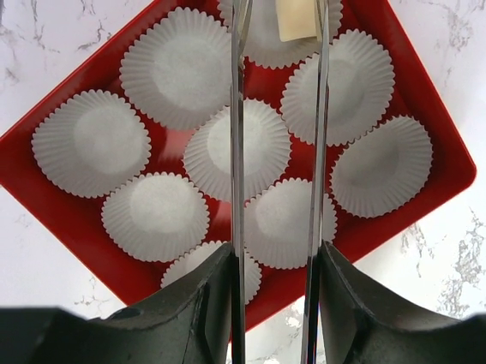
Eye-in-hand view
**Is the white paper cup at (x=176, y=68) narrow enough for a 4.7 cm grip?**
No.

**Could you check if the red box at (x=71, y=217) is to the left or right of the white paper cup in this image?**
Left.

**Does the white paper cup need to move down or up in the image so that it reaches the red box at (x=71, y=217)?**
Down.

